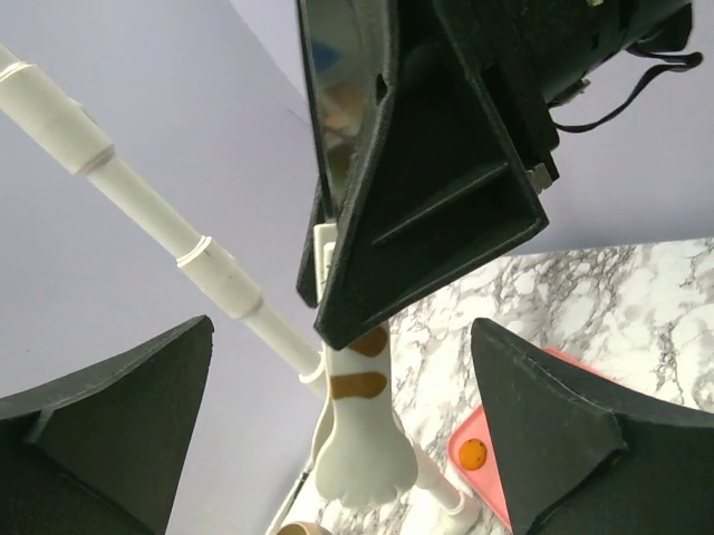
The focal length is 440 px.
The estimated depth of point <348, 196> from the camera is 0.14 m.
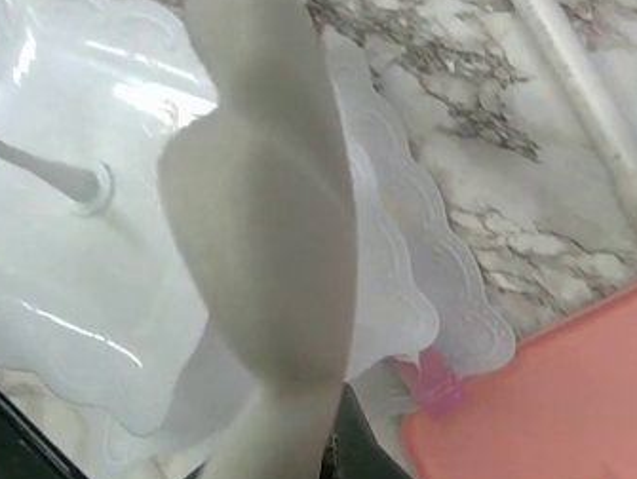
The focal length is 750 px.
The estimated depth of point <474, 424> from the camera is 0.47 m.
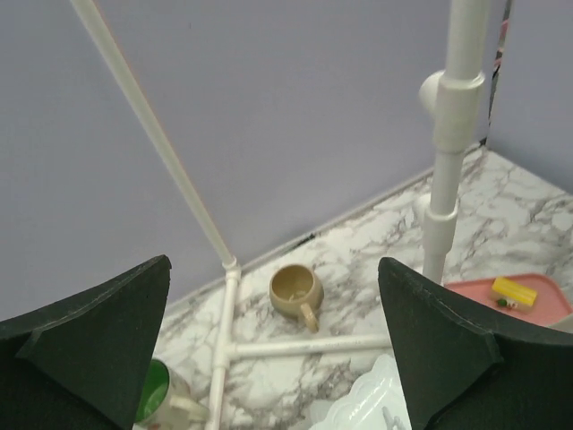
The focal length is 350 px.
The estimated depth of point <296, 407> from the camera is 0.58 m.
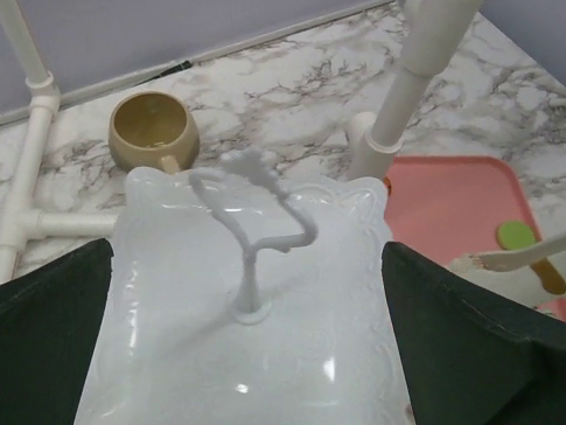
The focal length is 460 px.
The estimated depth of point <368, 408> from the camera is 0.21 m.
